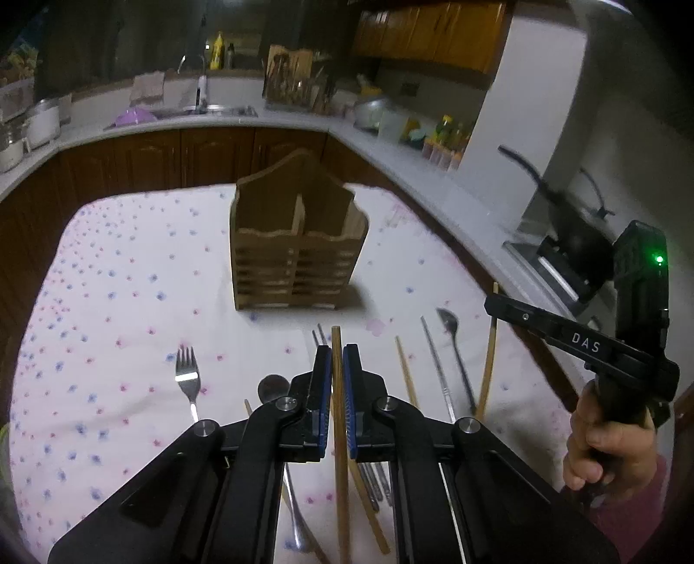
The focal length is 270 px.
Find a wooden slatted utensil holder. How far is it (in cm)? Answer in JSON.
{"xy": [297, 256], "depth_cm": 28.8}
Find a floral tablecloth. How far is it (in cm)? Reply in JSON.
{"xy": [108, 303], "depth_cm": 26.4}
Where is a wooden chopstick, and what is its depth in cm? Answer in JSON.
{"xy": [405, 368], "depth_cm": 31.6}
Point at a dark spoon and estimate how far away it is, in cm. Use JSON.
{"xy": [273, 386], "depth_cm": 25.0}
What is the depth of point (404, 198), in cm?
72.8
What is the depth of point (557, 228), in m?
0.500
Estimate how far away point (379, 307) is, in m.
0.385
